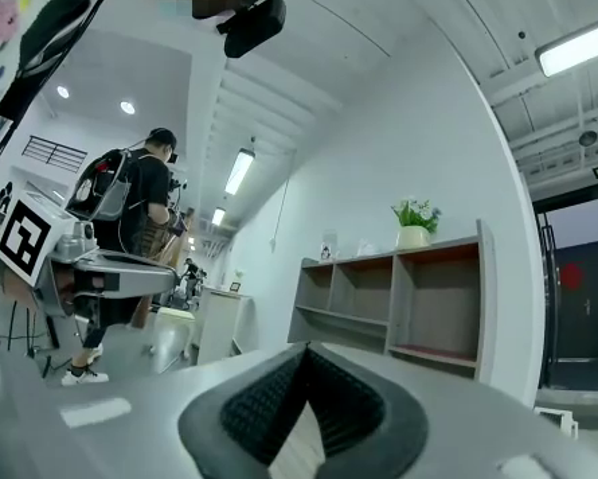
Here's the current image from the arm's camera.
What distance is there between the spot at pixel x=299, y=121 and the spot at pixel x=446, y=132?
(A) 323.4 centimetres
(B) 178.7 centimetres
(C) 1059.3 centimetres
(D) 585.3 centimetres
B
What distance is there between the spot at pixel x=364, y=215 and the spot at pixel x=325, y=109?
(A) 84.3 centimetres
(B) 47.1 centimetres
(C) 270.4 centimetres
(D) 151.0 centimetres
D
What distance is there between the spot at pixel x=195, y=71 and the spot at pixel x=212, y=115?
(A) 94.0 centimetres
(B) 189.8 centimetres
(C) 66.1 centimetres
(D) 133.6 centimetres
C
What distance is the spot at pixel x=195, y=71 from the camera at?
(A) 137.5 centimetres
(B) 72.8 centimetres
A
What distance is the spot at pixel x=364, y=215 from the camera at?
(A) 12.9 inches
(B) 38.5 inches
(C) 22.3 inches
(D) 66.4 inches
B
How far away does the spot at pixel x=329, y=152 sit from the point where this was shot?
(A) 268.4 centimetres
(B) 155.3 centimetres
B
